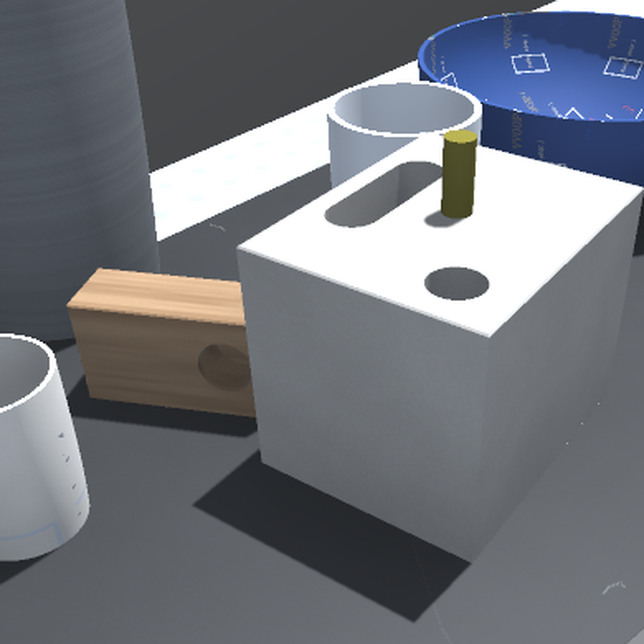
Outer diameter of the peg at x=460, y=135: 0.3 inches
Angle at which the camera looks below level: 33 degrees
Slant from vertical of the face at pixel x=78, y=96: 1 degree
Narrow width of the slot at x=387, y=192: 0.6 inches
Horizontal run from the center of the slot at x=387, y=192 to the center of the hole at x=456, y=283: 2.0 inches
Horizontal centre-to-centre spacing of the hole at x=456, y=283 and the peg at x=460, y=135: 1.4 inches
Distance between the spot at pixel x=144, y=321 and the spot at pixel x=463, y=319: 4.3 inches
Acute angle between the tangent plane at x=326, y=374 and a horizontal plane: 90 degrees
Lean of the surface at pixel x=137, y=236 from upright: 3 degrees
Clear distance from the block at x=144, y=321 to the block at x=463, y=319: 0.3 inches
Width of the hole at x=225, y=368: 0.7 inches
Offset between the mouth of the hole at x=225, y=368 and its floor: 0.6 inches
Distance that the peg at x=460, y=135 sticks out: 0.8 inches
